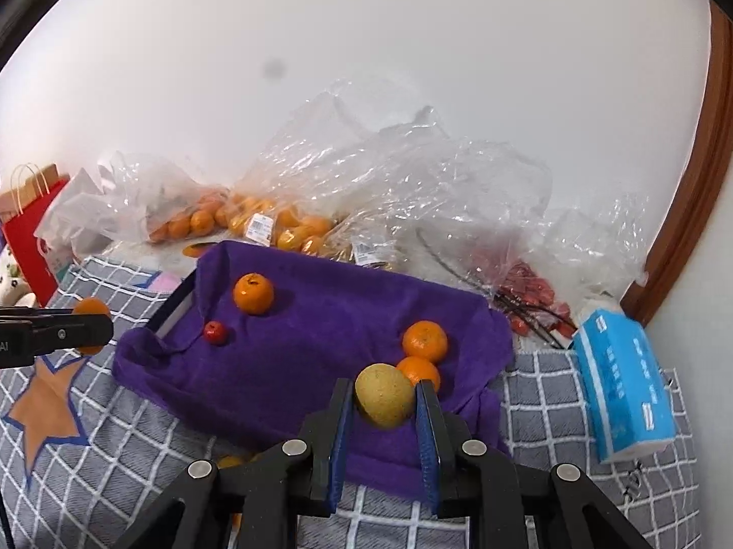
Q1. The blue tissue pack is the goal; which way does the yellow-green fruit at (385, 393) move relative to the camera: farther or closer?
A1. farther

Q2. To reach the blue tissue pack, does the yellow-green fruit at (385, 393) need to go left or right, judging by the image?
A2. right

Q3. I need to know whether the yellow-green fruit at (385, 393) is too wide for fingers that open to 50 mm. Is it?
A3. no

